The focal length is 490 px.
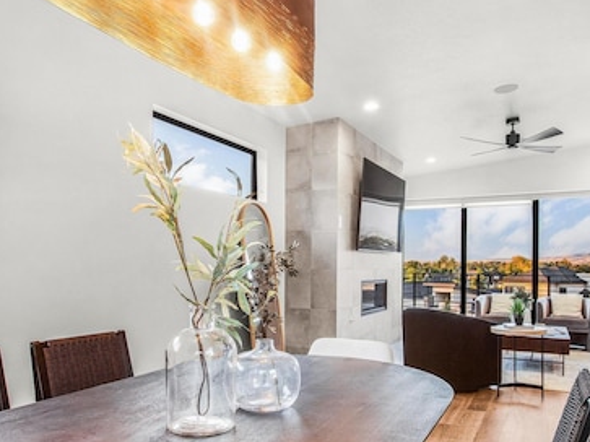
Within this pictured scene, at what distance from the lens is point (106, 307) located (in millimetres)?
3025

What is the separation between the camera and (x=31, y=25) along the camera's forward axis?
9.03 ft

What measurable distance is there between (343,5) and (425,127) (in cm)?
291

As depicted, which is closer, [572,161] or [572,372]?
[572,372]

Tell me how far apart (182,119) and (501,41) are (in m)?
2.47

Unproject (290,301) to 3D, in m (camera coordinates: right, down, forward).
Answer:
(-0.05, 0.88, 5.17)

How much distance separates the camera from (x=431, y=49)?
3.81 metres

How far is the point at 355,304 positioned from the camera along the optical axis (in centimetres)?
548

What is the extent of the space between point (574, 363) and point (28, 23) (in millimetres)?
6035

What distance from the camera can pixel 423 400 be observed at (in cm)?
147

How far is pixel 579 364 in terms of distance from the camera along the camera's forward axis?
211 inches

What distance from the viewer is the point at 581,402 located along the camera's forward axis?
1.11 m

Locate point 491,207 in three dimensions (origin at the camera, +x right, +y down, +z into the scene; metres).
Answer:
(3.21, -0.20, 7.91)

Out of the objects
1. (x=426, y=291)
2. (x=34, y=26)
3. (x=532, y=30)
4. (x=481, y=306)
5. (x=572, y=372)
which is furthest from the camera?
(x=426, y=291)

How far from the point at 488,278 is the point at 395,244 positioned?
2.15 meters

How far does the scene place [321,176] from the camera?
17.1 ft

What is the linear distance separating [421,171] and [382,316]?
9.46 feet

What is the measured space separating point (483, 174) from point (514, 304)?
3299 mm

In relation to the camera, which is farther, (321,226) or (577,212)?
(577,212)

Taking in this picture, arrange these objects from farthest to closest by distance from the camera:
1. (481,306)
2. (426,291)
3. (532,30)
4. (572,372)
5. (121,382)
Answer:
(426,291)
(481,306)
(572,372)
(532,30)
(121,382)

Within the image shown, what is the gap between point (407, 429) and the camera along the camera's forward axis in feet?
3.98

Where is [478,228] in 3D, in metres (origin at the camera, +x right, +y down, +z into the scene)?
(3.03, 0.15, 7.96)

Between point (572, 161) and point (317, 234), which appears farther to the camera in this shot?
point (572, 161)
